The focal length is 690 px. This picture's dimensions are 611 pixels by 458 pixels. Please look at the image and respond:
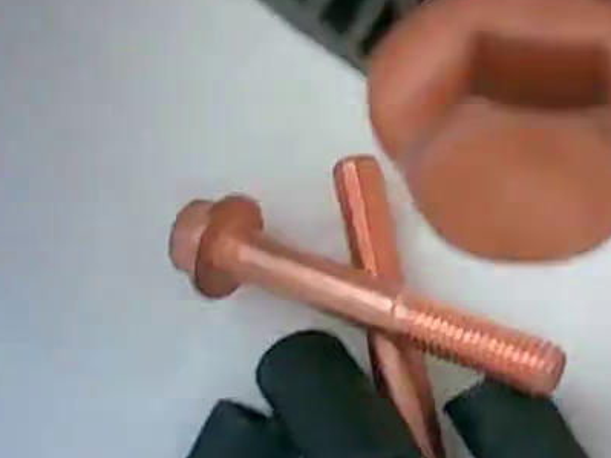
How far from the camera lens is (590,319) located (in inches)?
11.05

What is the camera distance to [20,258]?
0.888 ft

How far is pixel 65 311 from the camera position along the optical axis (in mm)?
274

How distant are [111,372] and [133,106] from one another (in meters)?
0.10

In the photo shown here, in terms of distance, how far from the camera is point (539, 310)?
28.0 cm

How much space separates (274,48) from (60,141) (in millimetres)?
87

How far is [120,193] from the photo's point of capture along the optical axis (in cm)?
26.9

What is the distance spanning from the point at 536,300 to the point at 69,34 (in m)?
0.21

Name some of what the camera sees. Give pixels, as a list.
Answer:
- bolt (527, 114)

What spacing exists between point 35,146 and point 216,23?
81 millimetres

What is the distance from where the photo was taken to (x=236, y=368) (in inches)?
10.95

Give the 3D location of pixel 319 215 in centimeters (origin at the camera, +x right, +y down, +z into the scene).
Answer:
(0.5, -0.5, 27.2)

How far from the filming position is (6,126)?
26.5 cm

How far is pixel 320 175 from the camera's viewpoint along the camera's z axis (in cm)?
27.0

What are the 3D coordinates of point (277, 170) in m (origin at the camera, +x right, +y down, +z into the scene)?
(-0.011, -0.023, 0.269)
